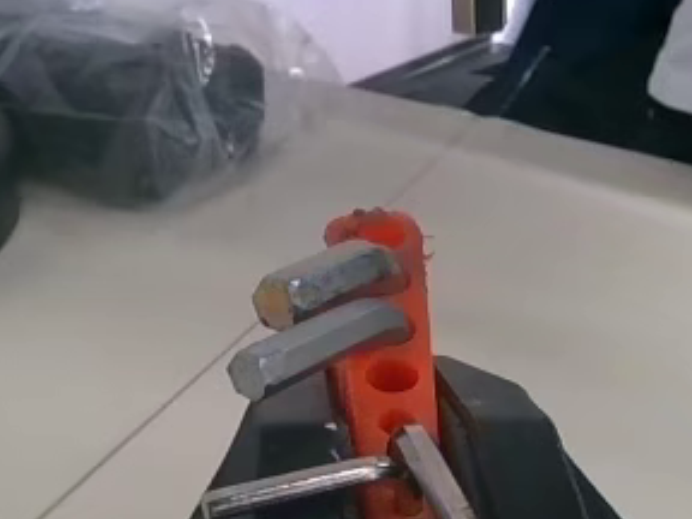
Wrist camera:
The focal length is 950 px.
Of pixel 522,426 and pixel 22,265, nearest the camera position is pixel 522,426.
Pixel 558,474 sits 0.073 m from the camera.
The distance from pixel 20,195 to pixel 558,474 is 0.451 m.
